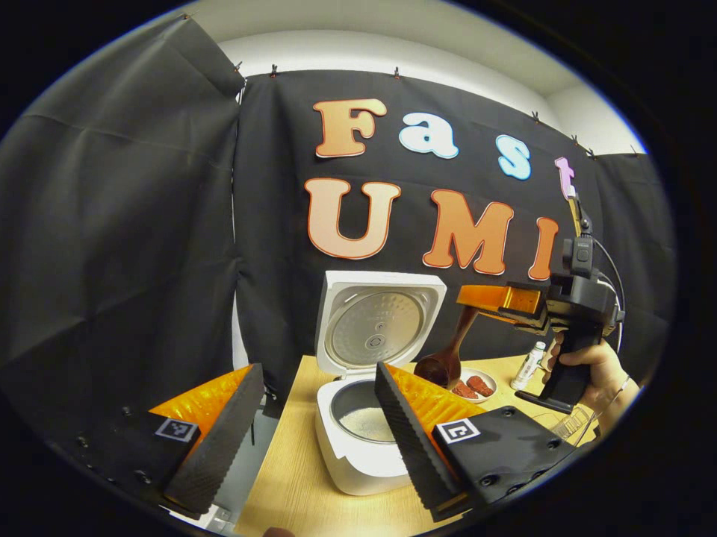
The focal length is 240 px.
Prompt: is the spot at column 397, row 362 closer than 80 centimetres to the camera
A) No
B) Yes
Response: B

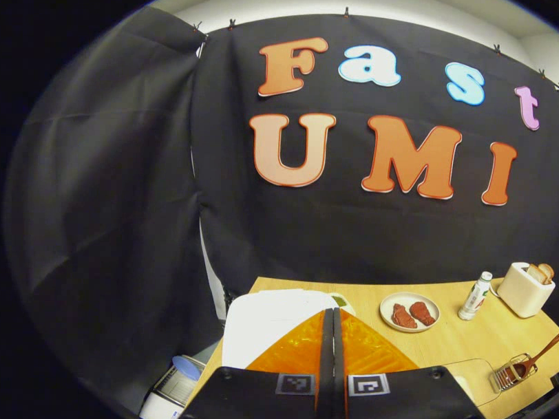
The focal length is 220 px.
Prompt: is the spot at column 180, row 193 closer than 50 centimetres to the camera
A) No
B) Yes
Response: A

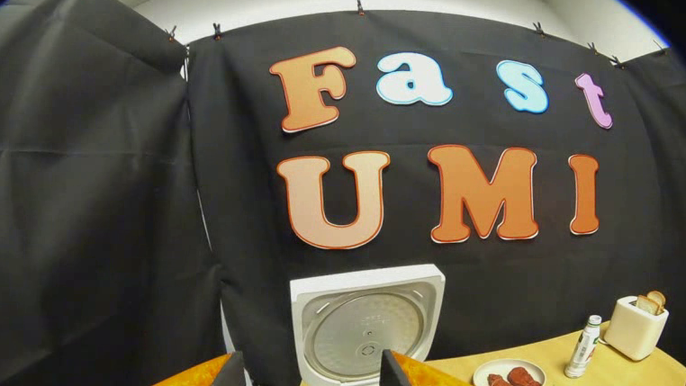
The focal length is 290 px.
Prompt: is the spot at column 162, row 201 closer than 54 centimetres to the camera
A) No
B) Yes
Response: A

